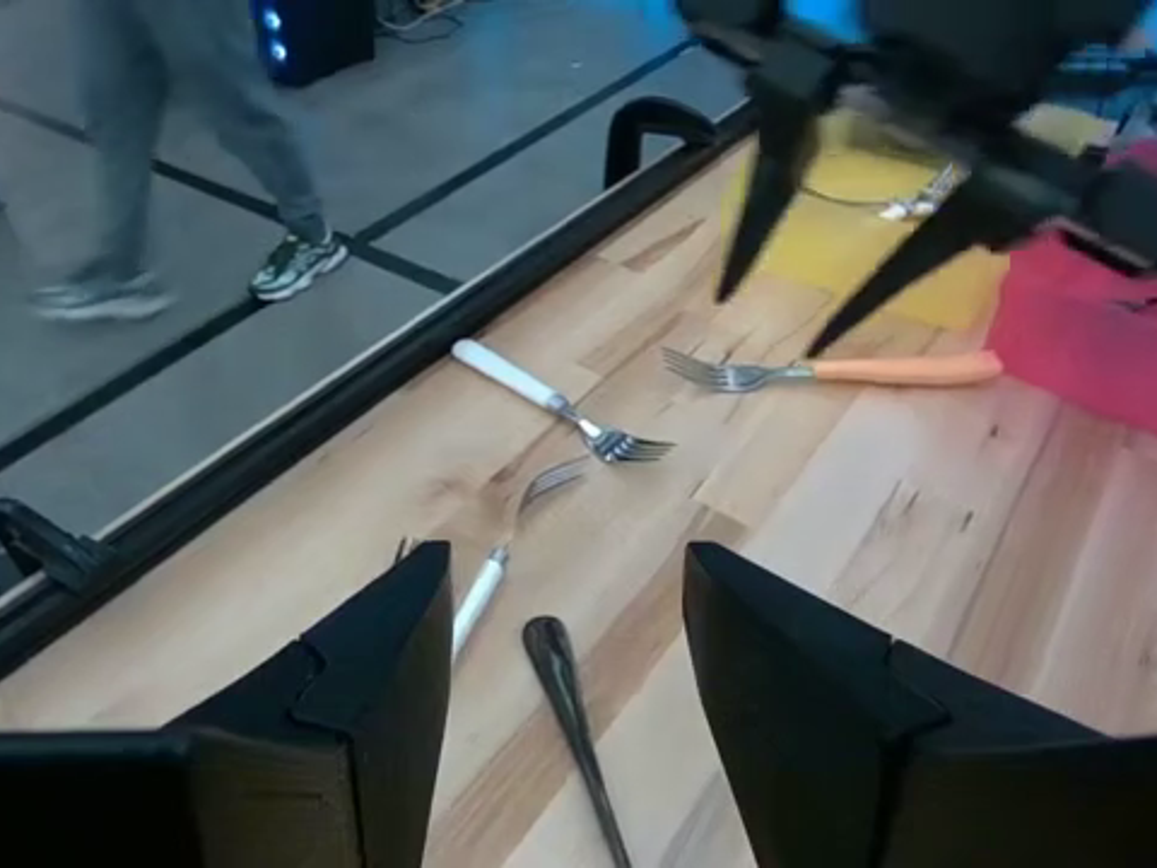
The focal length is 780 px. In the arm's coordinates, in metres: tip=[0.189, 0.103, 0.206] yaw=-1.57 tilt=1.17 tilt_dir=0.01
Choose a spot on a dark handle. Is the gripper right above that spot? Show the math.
Dark handle: at (545, 637)
Spot straight below the gripper: below the image
Error right in the image ~ 0.005 m
Error up in the image ~ 0.129 m
Image right, in the arm's axes = (cos(yaw), sin(yaw)) = (cos(-1.57), sin(-1.57)) = (0.001, -1.000)
Image up, in the arm's axes = (-sin(yaw), cos(yaw)) = (1.000, 0.001)
Move = error right * image right + error up * image up = 0.005 * (0.001, -1.000) + 0.129 * (1.000, 0.001) = (0.129, -0.005) m
New position = tip + move = (0.189, 0.103) + (0.129, -0.005) = (0.318, 0.098) m
Length of the move = sqrt(0.129**2 + (-0.005)**2) = 0.129 m
Lined up (within 0.02 m)? 0.129 >= 0.02, so no
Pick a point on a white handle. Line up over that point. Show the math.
White handle: at (471, 350)
Spot straight below the gripper: below the image
Error right in the image ~ -0.034 m
Error up in the image ~ 0.337 m
Image right, in the arm's axes = (cos(yaw), sin(yaw)) = (cos(-1.57), sin(-1.57)) = (0.001, -1.000)
Image up, in the arm's axes = (-sin(yaw), cos(yaw)) = (1.000, 0.001)
Move = error right * image right + error up * image up = -0.034 * (0.001, -1.000) + 0.337 * (1.000, 0.001) = (0.337, 0.034) m
New position = tip + move = (0.189, 0.103) + (0.337, 0.034) = (0.526, 0.137) m
Length of the move = sqrt(0.337**2 + 0.034**2) = 0.339 m
Already lined up (within 0.02 m)? 0.339 >= 0.02, so no
